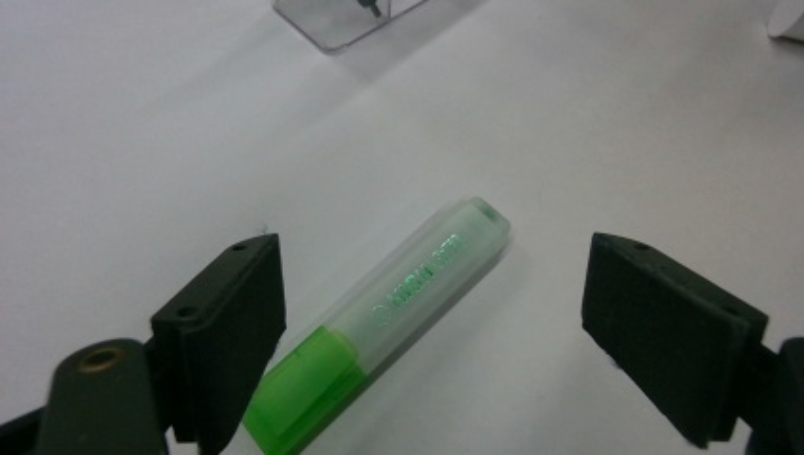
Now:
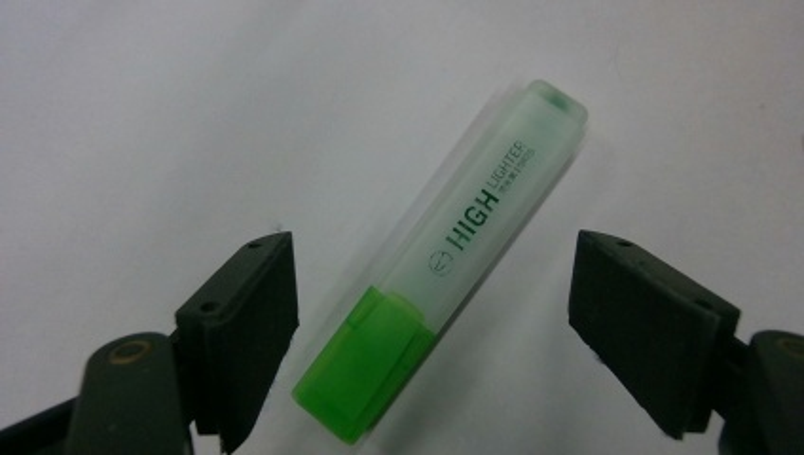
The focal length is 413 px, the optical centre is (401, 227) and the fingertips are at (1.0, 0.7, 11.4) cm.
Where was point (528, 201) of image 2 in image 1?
[457, 280]
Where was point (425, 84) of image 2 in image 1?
[395, 187]
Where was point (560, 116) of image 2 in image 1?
[488, 223]
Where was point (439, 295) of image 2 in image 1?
[375, 340]
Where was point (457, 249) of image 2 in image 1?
[395, 306]
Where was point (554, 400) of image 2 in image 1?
out of view
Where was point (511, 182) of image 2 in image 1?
[444, 262]
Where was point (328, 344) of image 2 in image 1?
[274, 368]
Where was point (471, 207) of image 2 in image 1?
[411, 276]
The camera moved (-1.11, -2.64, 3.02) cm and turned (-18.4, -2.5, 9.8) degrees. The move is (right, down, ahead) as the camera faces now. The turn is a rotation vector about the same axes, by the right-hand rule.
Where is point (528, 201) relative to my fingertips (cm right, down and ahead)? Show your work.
Same point in image 1: (457, 280)
Lens distortion: small
Corrected for the turn = (457, 280) rotated by (18.4, 2.5, -9.8) degrees = (473, 134)
Shift in y = 134 − 201 = -67 px
Pixels from centre = 134 − 227 = -93 px
Depth = (focal length × move down − pixels from centre × move ahead) ÷ shift = (413 × (-2.64) − (-93) × 3.02) ÷ (-67) = (-1090.32 − (-280.86)) ÷ (-67) = -809.46 ÷ (-67) = 12.1 cm
Right of the camera = (x − centre x) × depth ÷ focal length = (528 − 401) × 12.1 ÷ 413 = 3.7 cm
Down from the camera = (y − centre y) × depth ÷ focal length = (201 − 227) × 12.1 ÷ 413 = -0.8 cm
From the fingertips = (right, down, depth) − fingertips = (3.7, -0.8, 12.1) − (1.0, 0.7, 11.4) = (2.7, -1.5, 0.7) cm
Between the fingers? maybe
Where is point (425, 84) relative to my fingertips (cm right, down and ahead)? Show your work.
Same point in image 1: (395, 187)
Lens distortion: small
Corrected for the turn = (395, 187) rotated by (18.4, 2.5, -9.8) degrees = (394, 45)
Shift in y = 45 − 84 = -39 px
Pixels from centre = 45 − 227 = -182 px
Depth = (focal length × move down − pixels from centre × move ahead) ÷ shift = (413 × (-2.64) − (-182) × 3.02) ÷ (-39) = (-1090.32 − (-549.64)) ÷ (-39) = -540.68 ÷ (-39) = 13.9 cm
Right of the camera = (x − centre x) × depth ÷ focal length = (425 − 401) × 13.9 ÷ 413 = 0.8 cm
Down from the camera = (y − centre y) × depth ÷ focal length = (84 − 227) × 13.9 ÷ 413 = -4.8 cm
From the fingertips = (right, down, depth) − fingertips = (0.8, -4.8, 13.9) − (1.0, 0.7, 11.4) = (-0.2, -5.5, 2.5) cm
Between the fingers? no
